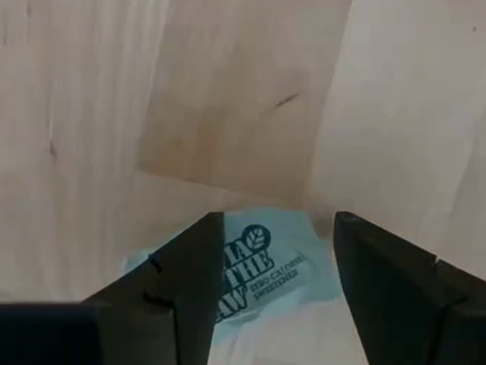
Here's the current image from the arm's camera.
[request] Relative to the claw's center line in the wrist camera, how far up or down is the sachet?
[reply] down 0.009 m
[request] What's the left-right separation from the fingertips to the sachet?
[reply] left 0.006 m
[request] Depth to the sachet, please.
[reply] 0.106 m
